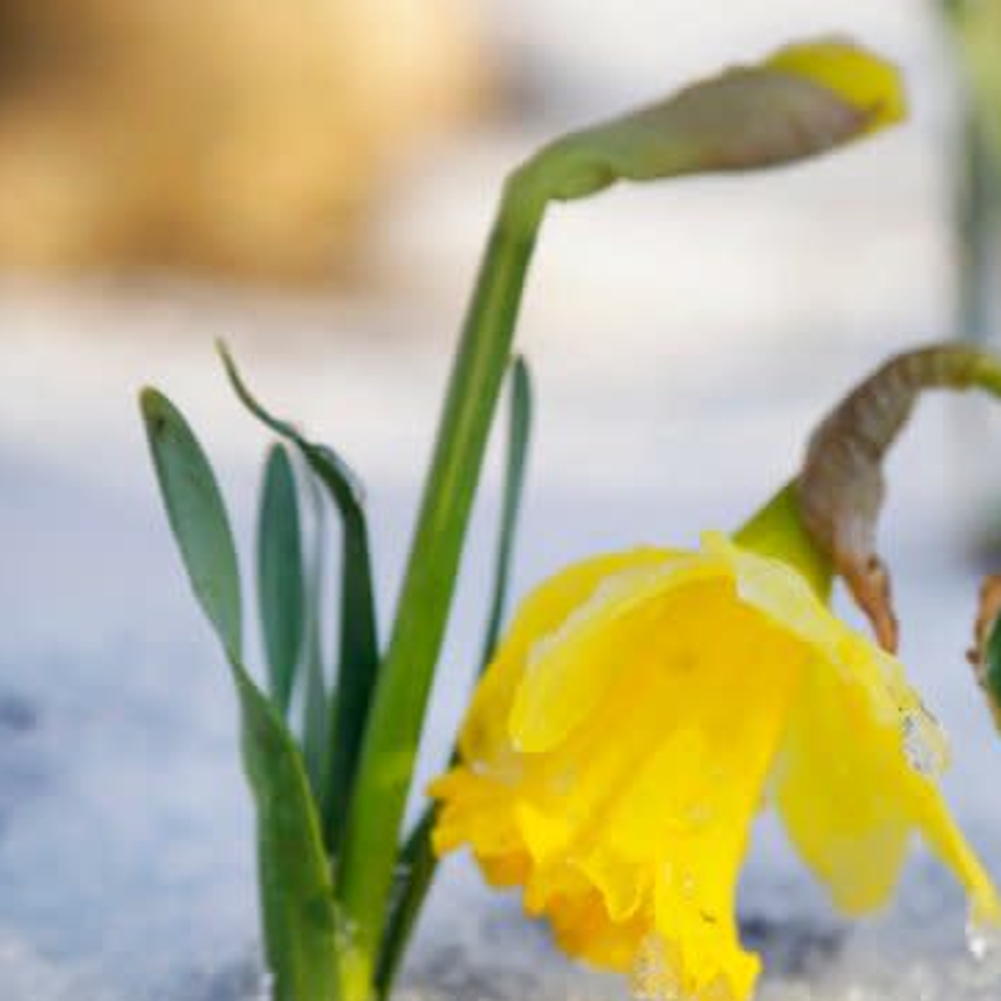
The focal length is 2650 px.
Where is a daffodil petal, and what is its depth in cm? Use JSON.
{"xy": [866, 786], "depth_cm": 31.2}
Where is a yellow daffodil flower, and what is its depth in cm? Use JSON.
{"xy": [692, 761], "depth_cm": 29.1}
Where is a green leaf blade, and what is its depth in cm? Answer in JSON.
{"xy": [258, 745], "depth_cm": 29.4}
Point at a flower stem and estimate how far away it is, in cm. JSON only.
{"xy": [429, 584], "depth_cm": 30.0}
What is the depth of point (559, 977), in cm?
33.5
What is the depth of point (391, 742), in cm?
30.1
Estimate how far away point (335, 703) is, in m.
0.313
